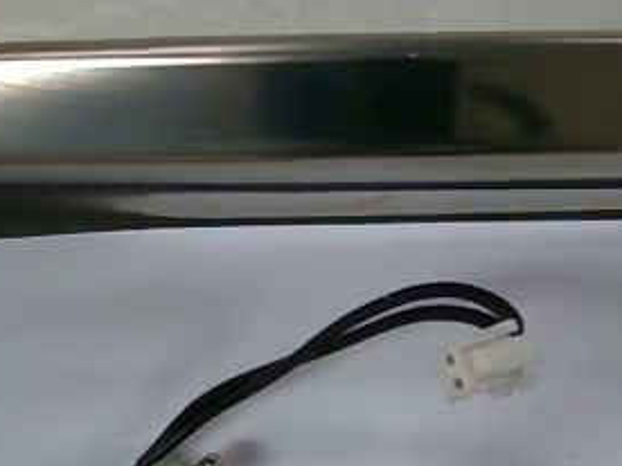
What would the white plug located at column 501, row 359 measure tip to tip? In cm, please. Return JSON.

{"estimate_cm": 1.4}

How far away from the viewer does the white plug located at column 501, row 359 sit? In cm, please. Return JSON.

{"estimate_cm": 12.5}

